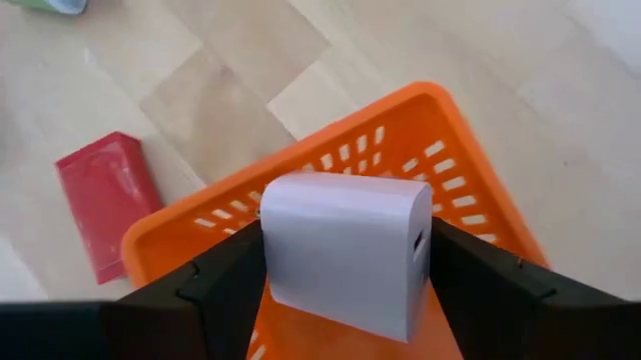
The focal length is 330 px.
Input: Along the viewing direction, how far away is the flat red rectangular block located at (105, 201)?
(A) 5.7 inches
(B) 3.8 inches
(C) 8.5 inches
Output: (A) 5.7 inches
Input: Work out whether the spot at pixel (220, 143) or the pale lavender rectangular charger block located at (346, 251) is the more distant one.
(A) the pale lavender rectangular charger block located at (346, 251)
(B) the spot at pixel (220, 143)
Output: (B) the spot at pixel (220, 143)
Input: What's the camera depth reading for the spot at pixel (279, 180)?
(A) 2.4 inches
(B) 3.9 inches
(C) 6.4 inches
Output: (B) 3.9 inches
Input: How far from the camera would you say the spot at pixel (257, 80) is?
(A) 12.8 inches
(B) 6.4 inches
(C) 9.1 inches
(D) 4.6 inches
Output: (B) 6.4 inches
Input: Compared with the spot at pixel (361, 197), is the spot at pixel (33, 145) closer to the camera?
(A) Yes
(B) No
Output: (B) No
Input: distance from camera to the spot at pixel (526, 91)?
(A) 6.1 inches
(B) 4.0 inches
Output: (A) 6.1 inches
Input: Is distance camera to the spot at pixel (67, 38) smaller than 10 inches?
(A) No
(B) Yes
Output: (B) Yes
